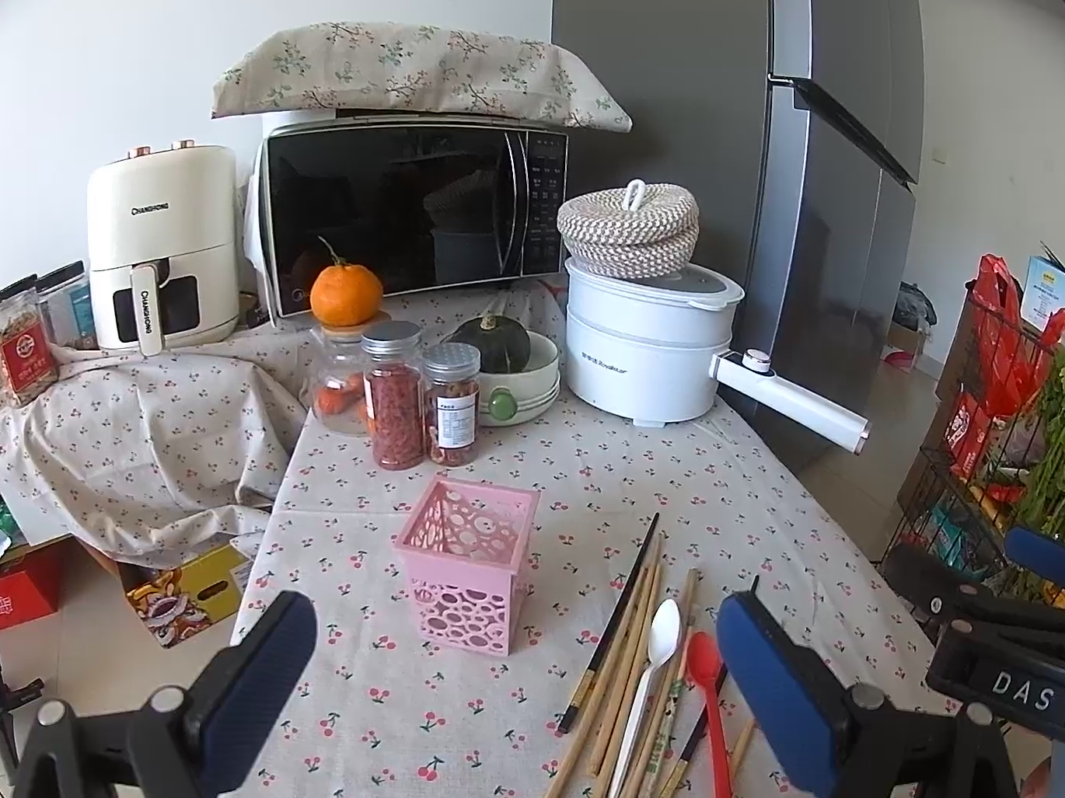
Not the length, the width: how wide is the holder? 7.7 cm.
What's your best estimate of how long the holder is? 11.7 cm.
